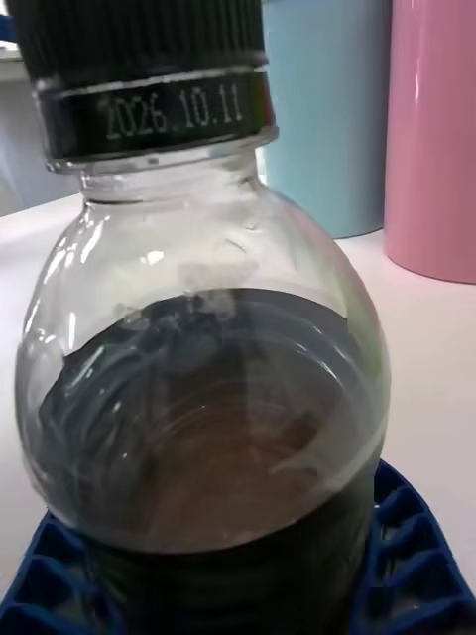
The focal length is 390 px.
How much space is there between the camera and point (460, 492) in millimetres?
169

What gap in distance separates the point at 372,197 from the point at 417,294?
13.4 cm

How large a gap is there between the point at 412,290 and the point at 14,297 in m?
0.39

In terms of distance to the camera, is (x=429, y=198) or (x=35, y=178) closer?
(x=429, y=198)

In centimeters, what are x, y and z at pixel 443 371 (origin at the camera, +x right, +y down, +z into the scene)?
(12.6, 3.1, 23.2)

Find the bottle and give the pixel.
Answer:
[197, 396]

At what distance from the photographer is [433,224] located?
0.30 metres

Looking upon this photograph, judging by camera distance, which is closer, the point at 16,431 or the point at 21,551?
the point at 21,551

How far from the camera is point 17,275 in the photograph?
1.505ft

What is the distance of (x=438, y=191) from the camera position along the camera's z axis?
11.28 inches

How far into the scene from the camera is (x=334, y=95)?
0.34 meters

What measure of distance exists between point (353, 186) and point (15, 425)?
351mm

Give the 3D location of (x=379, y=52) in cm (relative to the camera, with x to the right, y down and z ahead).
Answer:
(12.2, -22.5, 32.2)

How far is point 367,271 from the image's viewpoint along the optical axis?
0.35 metres

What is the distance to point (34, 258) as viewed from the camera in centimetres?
49.8

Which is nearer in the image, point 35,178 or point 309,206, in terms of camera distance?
point 309,206

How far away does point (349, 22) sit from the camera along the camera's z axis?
310mm

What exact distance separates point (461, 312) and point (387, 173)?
13.4 cm
